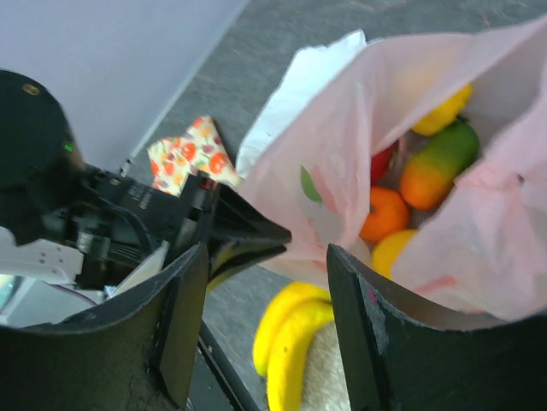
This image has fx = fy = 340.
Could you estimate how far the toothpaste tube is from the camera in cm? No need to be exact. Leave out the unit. Toothpaste tube not found.
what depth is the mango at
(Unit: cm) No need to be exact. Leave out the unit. 39
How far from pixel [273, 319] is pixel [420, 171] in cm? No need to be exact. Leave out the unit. 26
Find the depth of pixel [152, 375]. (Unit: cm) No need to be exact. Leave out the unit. 8
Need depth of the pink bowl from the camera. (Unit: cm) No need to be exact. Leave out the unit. No pink bowl visible.
